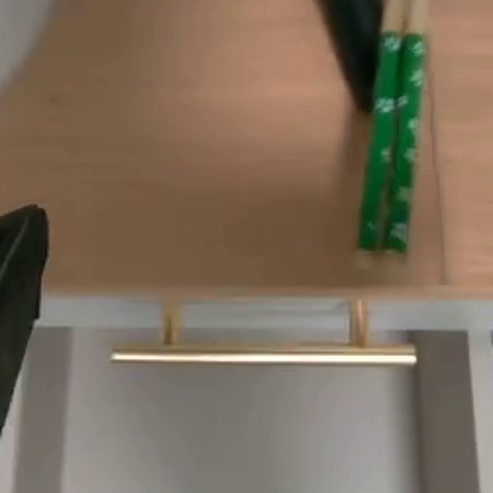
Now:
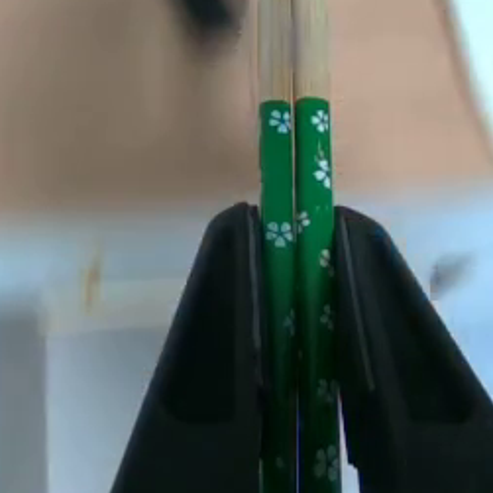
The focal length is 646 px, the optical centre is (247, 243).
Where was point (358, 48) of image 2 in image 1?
out of view
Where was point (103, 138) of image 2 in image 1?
[256, 212]
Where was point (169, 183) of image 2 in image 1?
[331, 273]
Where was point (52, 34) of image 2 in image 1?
[200, 83]
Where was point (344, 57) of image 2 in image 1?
out of view
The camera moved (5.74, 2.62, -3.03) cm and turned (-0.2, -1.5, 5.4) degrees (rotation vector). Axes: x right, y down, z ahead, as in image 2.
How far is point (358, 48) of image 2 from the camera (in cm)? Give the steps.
In image 1: out of view, so can't triangulate
Depth by eye ~ 23.5 cm
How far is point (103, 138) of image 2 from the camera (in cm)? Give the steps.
In image 1: (256, 212)
Lens distortion: small
With the camera's turn undone = (256, 212) rotated by (0.2, 1.5, -5.4) degrees = (270, 208)
Parallax in x = 270 - 103 = 167 px
Pixels from centre = 270 - 247 = 23 px
Depth = (focal length * move right - pixels from centre * move ahead) / parallax = (646 * 5.74 - 23 * (-3.03)) / 167 = (3708.04 - (-69.69)) / 167 = 3777.73 / 167 = 22.6 cm
